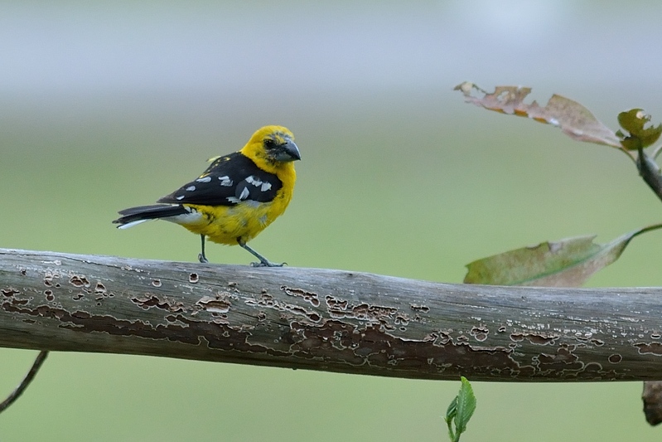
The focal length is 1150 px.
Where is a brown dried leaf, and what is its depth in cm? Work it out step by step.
Position in the image: (545, 114)
Endpoints: (456, 86), (620, 141)
Size in pixels = √((620 - 456)² + (141 - 86)²) = 173 px
True size ≈ 14.9 cm
Depth = focal length × true size / size in pixels = 1150 × 14.9 / 173 = 99.0 cm
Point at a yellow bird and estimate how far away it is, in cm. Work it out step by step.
Position in the image: (232, 194)
Endpoints: (118, 227), (300, 157)
Size in pixels = √((300 - 118)² + (227 - 157)²) = 195 px
True size ≈ 17.8 cm
Depth = focal length × true size / size in pixels = 1150 × 17.8 / 195 = 105.0 cm
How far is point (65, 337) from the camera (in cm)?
82.4
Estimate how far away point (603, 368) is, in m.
0.853
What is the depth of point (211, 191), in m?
1.026
